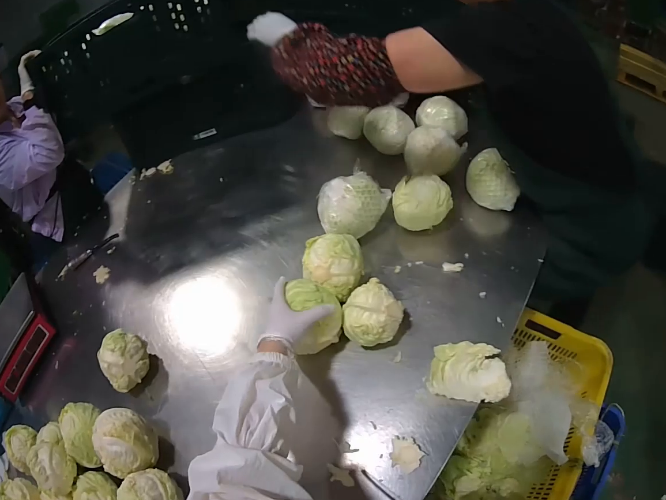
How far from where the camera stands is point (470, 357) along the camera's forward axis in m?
0.56

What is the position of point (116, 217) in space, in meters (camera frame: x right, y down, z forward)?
(-0.795, -0.109, 1.111)

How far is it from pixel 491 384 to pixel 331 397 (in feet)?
0.91

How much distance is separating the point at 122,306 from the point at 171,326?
0.24 metres

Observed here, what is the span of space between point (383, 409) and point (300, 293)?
0.24 metres

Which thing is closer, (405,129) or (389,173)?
(405,129)

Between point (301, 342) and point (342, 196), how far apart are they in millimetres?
302

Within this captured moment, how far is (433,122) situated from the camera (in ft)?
2.82

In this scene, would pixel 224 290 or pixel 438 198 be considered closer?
pixel 438 198

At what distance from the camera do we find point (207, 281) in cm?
81.1

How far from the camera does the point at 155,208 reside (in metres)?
1.05

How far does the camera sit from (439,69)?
443 millimetres

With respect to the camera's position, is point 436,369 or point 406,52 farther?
point 436,369

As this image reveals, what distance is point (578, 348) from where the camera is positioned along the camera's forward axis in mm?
815

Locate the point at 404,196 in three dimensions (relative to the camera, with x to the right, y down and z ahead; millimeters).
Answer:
(146, -110, 716)

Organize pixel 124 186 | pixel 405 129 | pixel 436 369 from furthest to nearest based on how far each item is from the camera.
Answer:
pixel 124 186, pixel 405 129, pixel 436 369

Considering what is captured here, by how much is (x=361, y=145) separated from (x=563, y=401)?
0.97m

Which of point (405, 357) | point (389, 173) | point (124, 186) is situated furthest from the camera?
point (124, 186)

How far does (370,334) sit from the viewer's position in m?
0.57

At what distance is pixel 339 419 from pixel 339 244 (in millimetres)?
309

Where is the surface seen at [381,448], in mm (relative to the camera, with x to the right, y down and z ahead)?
(67, 331, 523)

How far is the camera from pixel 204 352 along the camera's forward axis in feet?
2.29

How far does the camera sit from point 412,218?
0.71 m
